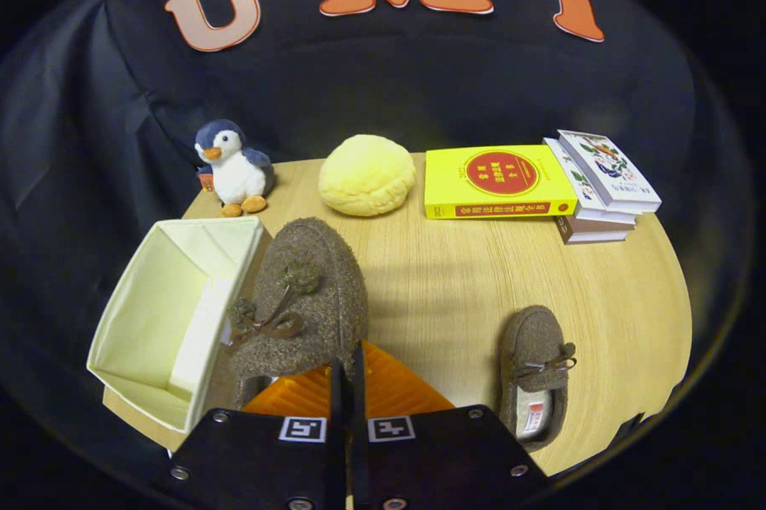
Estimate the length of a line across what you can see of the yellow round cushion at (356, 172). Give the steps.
True size: about 15.7 cm
Opposite edges: (324, 159), (408, 194)
Size in the image = sqrt((408 - 324)^2 + (194 - 159)^2) = 91 px
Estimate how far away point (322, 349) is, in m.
0.116
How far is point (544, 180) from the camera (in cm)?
38.8
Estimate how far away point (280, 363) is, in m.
0.108
